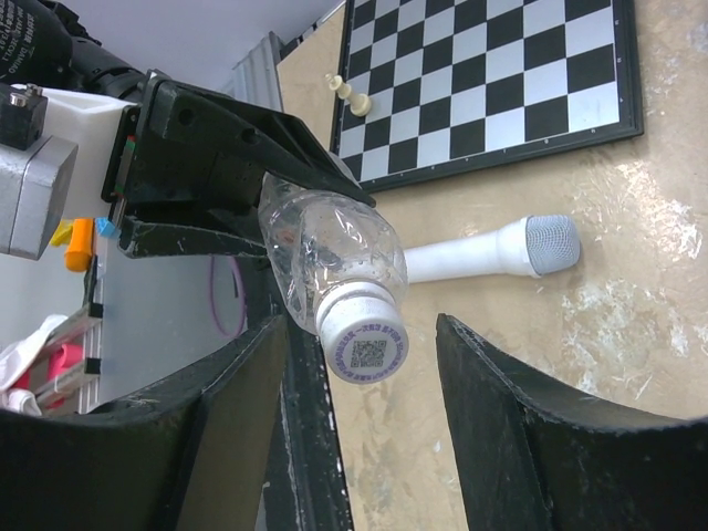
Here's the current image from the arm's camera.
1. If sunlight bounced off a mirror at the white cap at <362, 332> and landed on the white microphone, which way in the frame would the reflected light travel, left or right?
Right.
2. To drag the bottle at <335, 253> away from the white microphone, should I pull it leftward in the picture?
Yes.
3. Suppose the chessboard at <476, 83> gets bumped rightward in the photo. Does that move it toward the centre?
No.
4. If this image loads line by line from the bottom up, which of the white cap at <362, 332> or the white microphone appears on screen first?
The white cap.
